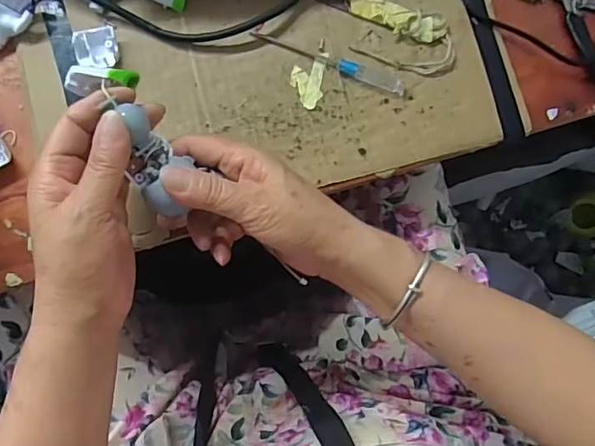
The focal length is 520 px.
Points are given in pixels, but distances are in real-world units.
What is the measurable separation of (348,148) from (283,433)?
23.3 centimetres

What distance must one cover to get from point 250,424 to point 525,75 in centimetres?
36.4

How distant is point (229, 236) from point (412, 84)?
188 millimetres

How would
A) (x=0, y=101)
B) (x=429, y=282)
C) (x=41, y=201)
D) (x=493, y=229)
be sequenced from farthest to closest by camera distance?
(x=493, y=229)
(x=0, y=101)
(x=429, y=282)
(x=41, y=201)

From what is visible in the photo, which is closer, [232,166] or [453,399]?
[232,166]

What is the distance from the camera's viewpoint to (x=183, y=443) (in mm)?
427

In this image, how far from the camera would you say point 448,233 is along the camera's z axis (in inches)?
18.17

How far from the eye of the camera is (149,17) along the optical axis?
0.391m

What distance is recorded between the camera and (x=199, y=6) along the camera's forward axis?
40.1cm

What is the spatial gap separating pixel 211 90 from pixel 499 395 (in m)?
0.291

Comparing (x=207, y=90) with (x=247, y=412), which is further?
(x=247, y=412)

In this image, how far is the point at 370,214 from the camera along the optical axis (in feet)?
1.529

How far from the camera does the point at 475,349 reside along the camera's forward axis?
12.28 inches

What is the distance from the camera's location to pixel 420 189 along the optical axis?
45.9 centimetres

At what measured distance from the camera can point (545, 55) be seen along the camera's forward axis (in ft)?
1.372

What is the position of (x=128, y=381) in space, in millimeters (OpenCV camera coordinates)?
(-143, 135, 438)

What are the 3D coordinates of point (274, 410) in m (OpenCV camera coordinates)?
(-0.021, 0.164, 0.455)

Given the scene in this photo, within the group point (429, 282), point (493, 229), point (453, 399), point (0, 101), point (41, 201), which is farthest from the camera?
point (493, 229)

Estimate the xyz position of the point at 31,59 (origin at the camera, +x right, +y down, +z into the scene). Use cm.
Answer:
(-19.9, -12.3, 38.5)

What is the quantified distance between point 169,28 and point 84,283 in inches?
8.62

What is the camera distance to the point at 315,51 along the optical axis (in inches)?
15.96

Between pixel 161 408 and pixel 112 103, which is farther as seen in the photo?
pixel 161 408

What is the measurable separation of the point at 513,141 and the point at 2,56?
77.9 centimetres
